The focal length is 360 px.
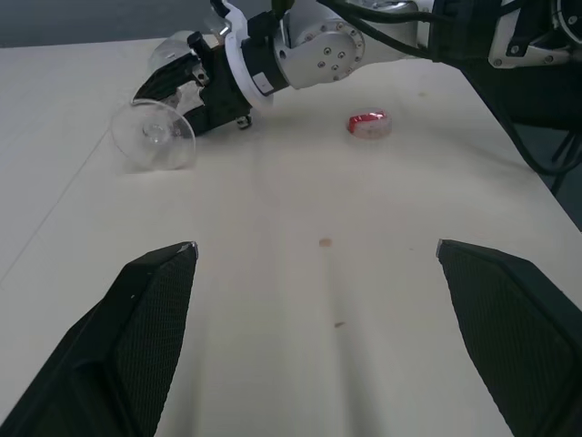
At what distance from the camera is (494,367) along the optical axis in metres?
0.077

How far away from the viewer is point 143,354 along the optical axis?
6.7cm

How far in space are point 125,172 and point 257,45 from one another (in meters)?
0.156

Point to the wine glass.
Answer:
(155, 140)

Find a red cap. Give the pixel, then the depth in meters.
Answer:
(368, 124), 0.316 meters

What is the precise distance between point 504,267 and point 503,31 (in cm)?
23.7

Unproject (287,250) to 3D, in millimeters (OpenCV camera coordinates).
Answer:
(-2, 21, 238)

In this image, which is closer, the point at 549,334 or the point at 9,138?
the point at 549,334

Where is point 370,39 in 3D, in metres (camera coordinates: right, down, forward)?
(0.059, -0.134, 0.267)

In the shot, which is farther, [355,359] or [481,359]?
[355,359]

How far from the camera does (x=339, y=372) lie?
0.180 meters

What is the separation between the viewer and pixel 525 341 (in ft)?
0.219

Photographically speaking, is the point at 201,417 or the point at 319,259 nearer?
the point at 201,417

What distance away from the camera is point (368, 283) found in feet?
0.705

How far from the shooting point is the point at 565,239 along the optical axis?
0.776ft

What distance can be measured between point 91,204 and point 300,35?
0.211 m

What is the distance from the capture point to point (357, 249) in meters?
0.233

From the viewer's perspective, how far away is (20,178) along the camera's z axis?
1.068 ft

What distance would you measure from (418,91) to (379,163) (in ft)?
0.449
